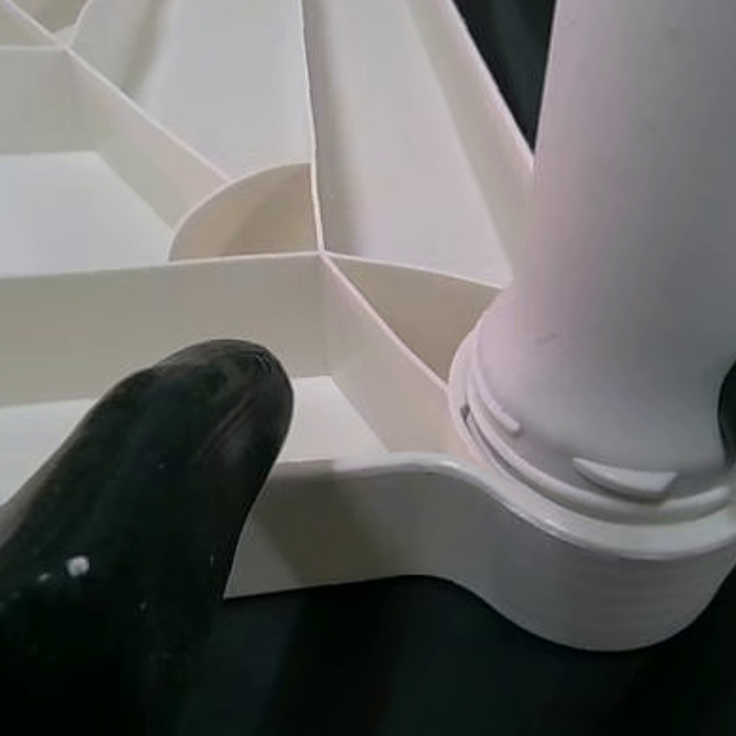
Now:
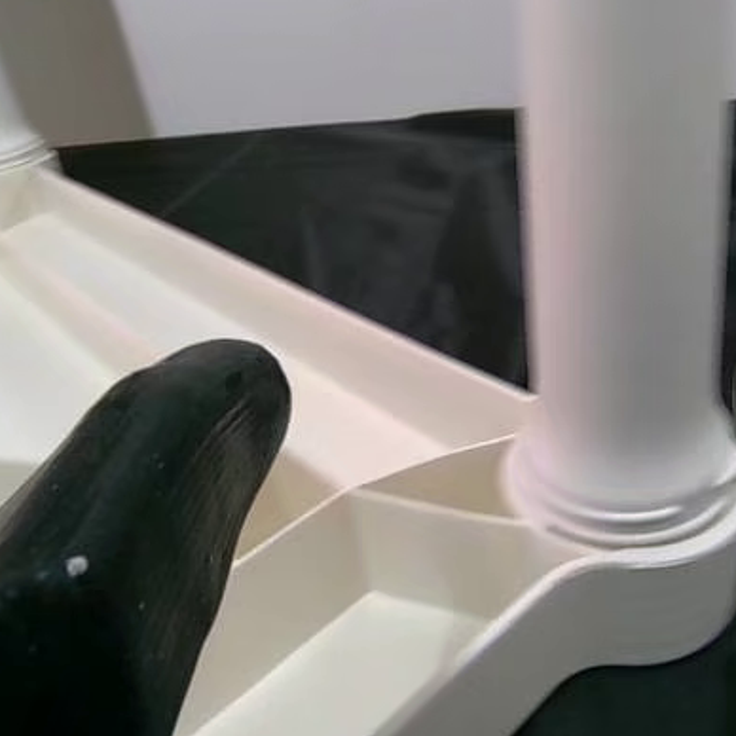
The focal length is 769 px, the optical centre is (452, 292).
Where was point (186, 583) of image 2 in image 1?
on the gripper
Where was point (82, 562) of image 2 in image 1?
on the gripper
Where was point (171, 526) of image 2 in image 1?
on the gripper
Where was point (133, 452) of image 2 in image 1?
on the gripper
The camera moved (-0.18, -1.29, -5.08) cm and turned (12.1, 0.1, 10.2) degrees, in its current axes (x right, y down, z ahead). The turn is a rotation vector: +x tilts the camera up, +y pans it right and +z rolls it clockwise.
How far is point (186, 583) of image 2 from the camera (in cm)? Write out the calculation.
Match in image 1: it moves with the camera, so can't triangulate
Depth: about 7.2 cm
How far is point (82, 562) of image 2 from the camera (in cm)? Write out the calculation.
Match in image 1: it moves with the camera, so can't triangulate
Depth: about 5.9 cm
